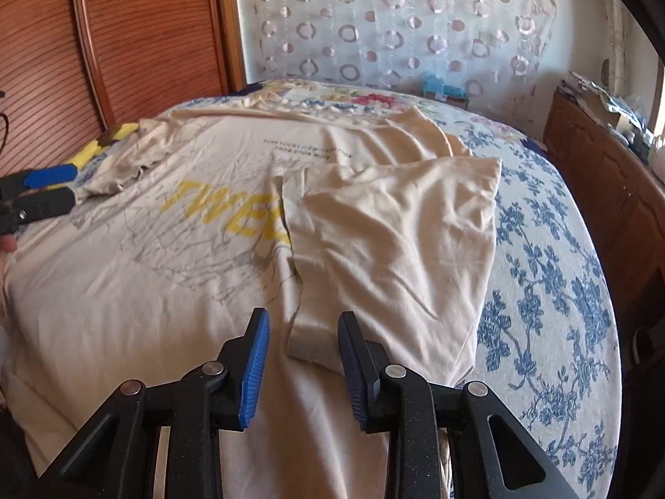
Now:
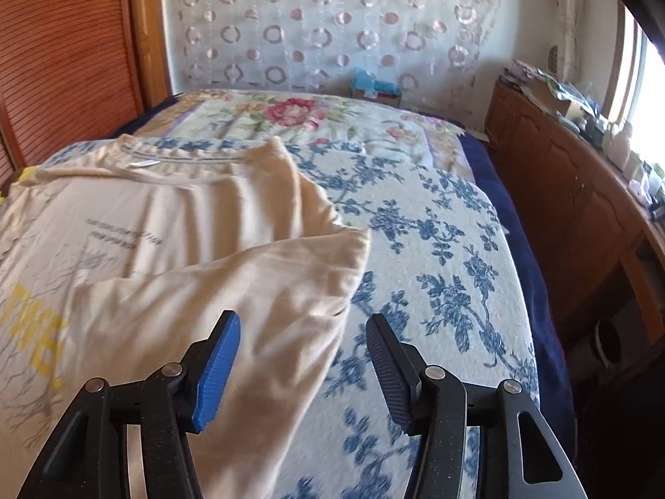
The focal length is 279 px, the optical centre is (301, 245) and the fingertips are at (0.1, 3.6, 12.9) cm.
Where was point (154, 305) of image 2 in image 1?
[372, 183]
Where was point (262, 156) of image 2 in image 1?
[407, 118]
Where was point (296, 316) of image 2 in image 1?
[472, 194]
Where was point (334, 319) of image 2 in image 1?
[492, 201]
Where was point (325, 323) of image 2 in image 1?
[488, 202]
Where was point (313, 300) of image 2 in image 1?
[478, 190]
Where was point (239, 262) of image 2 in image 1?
[429, 165]
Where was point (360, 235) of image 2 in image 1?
[495, 162]
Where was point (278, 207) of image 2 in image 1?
[436, 145]
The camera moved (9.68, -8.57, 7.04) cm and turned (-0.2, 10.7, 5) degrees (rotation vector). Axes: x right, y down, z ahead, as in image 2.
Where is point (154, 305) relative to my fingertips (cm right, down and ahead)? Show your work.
In image 1: (372, 183)
Lens distortion: too large to triangulate
Estimated depth ≈ 14.4 cm
Right of the camera ≈ -8.6 cm
Down from the camera ≈ 3.5 cm
From the fingertips = (right, down, depth) − fingertips = (-8.6, 3.5, 14.4) − (0.1, 3.6, 12.9) = (-8.7, -0.1, 1.5) cm
Between the fingers? no
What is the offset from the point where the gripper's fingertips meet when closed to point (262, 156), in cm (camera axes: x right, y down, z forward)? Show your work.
In image 1: (407, 118)
Lens distortion: too large to triangulate
Estimated depth ≈ 24.6 cm
Right of the camera ≈ -3.6 cm
Down from the camera ≈ -8.1 cm
From the fingertips = (right, down, depth) − fingertips = (-3.6, -8.1, 24.6) − (0.1, 3.6, 12.9) = (-3.7, -11.7, 11.7) cm
Between the fingers? no
